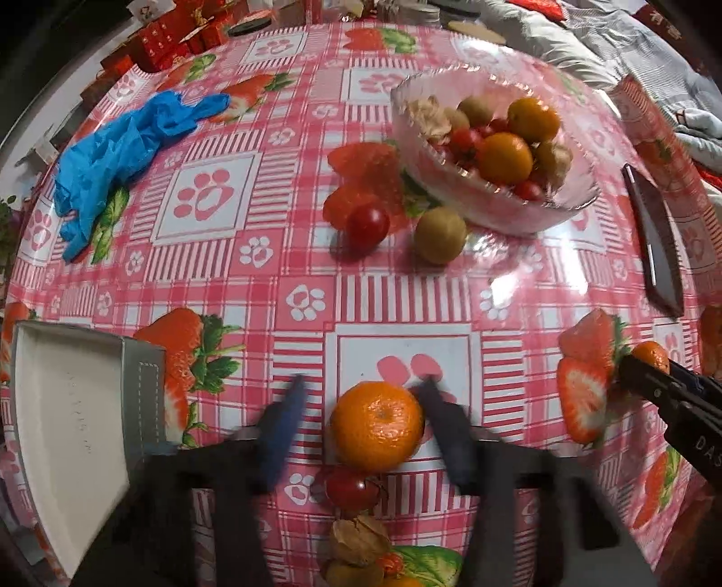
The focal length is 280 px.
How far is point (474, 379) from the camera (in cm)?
12.8
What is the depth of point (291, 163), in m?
0.16
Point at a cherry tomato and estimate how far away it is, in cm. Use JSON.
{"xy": [367, 225], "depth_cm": 12.9}
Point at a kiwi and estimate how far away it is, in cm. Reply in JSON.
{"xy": [474, 106], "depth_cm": 13.9}
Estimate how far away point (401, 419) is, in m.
0.10
